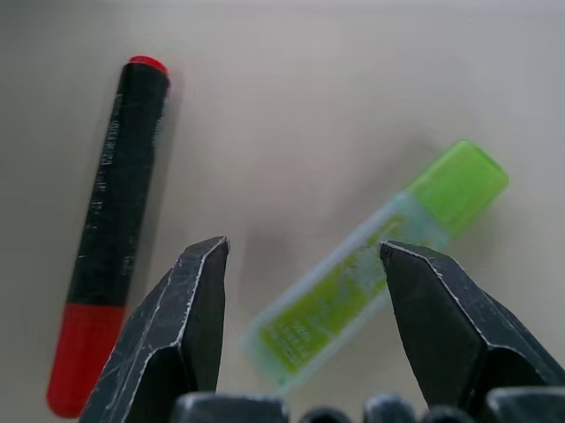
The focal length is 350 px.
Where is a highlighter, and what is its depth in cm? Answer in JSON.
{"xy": [375, 261], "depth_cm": 11.6}
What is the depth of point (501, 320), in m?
0.063
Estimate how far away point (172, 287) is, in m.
0.069
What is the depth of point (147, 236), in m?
0.125
